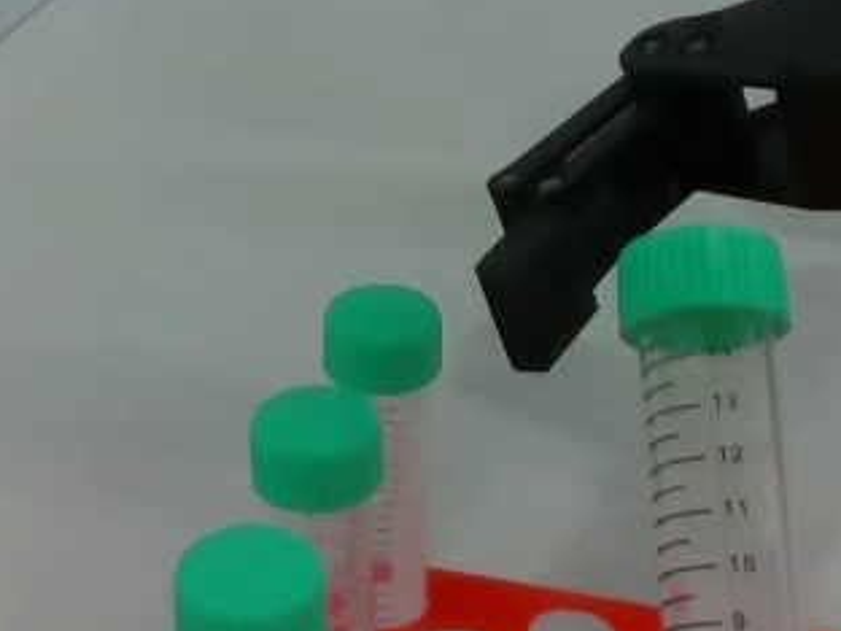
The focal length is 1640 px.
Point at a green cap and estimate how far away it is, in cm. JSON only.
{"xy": [249, 586], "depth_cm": 21.9}
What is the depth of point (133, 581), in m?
0.394
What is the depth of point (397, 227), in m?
0.553
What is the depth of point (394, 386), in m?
0.277
